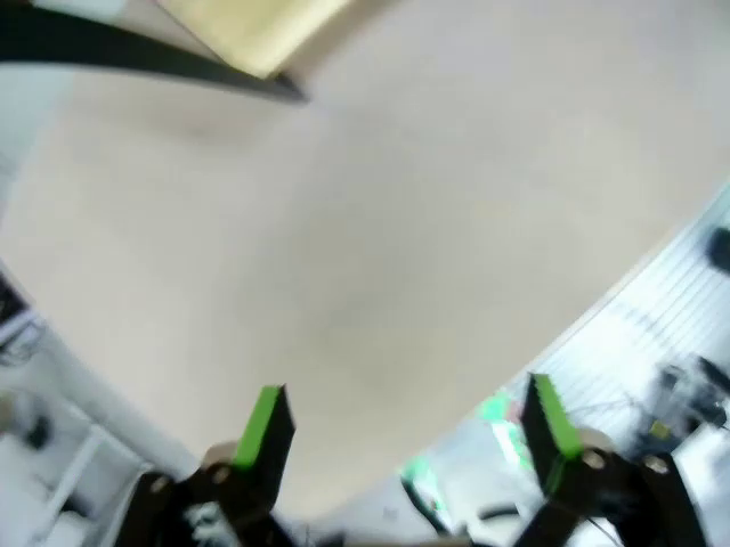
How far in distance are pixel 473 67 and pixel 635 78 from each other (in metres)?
0.182

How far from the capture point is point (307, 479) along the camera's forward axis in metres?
0.470

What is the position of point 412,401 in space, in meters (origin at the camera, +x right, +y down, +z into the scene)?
(0.044, 0.123, 0.446)

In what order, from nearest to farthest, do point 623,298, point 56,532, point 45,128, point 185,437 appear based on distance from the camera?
1. point 45,128
2. point 185,437
3. point 623,298
4. point 56,532

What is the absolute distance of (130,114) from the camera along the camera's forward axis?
318mm

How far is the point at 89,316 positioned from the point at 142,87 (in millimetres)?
250

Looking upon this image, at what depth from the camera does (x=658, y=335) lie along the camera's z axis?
60.1 cm

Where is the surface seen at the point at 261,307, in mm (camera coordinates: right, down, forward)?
(-108, 16, 390)

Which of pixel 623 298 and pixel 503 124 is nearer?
pixel 503 124

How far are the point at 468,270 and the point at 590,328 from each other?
322 mm

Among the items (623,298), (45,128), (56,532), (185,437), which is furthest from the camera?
(56,532)

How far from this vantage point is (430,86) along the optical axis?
325mm

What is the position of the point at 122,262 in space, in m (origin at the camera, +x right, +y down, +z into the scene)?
(-0.255, -0.029, 0.366)

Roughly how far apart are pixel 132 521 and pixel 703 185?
576 millimetres

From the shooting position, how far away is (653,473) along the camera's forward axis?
0.260 feet

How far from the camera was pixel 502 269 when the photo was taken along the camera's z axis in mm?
399

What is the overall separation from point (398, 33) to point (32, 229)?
42.9 centimetres

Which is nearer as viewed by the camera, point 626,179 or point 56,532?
point 626,179

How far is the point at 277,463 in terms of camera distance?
0.375 ft

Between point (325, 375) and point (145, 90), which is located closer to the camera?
point (145, 90)

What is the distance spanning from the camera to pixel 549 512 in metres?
0.076

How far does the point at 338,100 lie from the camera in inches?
12.91

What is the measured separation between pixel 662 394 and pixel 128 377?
869mm
